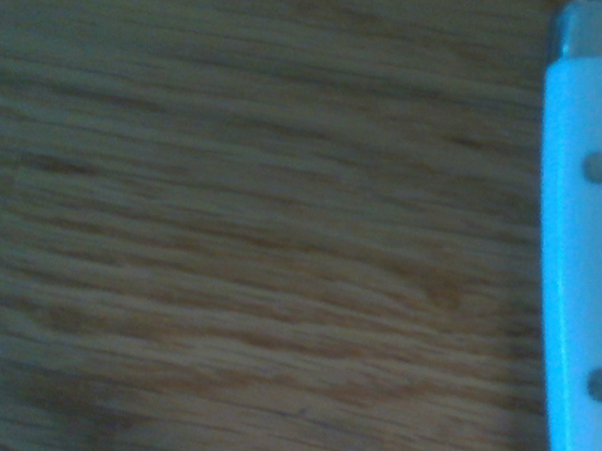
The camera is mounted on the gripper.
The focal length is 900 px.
1. Would you say the spot at 584,345 or the spot at 178,2 is farther from the camera?
spot at 178,2
2. How long would a straight line from the spot at 414,64 to the spot at 508,45 be? (in cm) Roughly is fine. Digits only.
2
3. Check whether the camera can see a white handle. Write 1 for yes and 0 for no.
1
